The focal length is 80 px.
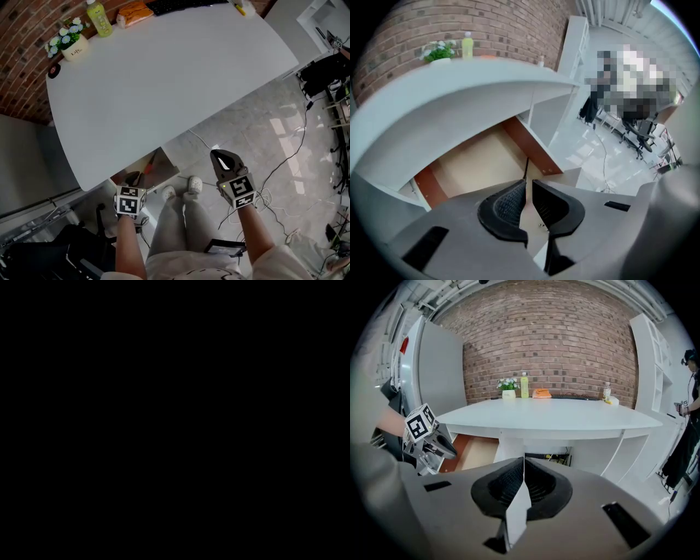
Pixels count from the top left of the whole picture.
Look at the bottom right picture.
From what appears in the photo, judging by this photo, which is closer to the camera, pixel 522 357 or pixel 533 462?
pixel 533 462

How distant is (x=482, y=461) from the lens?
368 millimetres

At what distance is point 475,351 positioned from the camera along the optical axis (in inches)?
26.30

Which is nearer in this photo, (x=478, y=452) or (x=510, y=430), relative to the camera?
(x=510, y=430)

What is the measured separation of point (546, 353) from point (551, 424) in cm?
74.1

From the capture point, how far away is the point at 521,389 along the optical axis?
694mm

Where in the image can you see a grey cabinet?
[439,373]

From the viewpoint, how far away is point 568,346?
0.56m

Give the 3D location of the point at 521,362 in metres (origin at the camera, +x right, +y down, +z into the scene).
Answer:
(-0.035, -0.516, 0.674)

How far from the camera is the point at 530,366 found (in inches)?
26.71

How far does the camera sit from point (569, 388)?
0.69 meters

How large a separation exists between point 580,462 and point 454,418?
0.86 meters

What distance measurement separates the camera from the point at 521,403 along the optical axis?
1.587 ft

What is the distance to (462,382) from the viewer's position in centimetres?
71.8

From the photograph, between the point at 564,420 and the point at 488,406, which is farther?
the point at 488,406

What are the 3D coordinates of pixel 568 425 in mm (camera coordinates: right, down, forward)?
(105, 18, 187)

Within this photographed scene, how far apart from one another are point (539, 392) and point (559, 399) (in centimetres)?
18.3

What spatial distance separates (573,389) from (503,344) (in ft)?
2.64
